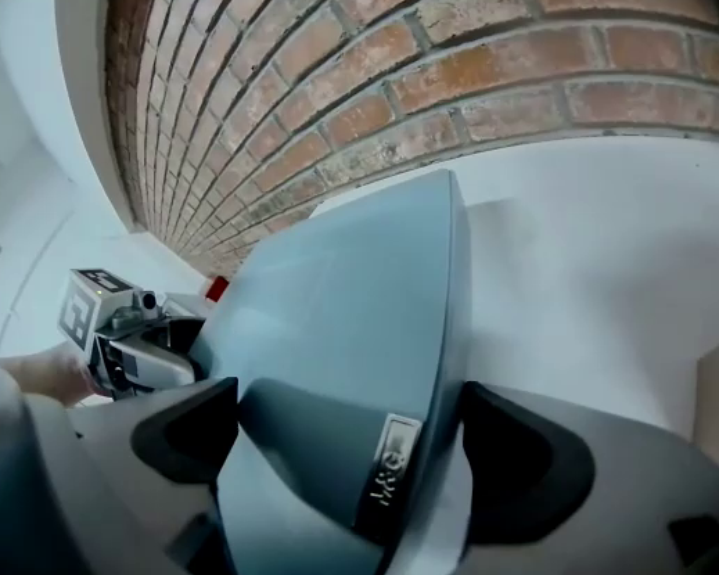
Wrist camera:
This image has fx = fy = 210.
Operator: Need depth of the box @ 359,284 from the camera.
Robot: Around 4.4 in.
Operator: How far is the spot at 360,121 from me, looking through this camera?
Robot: Around 9.5 in.
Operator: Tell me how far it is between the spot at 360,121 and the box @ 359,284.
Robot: Around 10.3 in.
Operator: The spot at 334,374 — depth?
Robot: Around 3.7 in.
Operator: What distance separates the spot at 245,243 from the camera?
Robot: Around 28.7 in.
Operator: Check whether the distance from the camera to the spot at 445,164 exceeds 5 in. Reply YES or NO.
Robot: YES.
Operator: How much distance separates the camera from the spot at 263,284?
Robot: Around 6.0 in.
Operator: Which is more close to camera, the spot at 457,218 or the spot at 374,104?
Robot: The spot at 457,218.
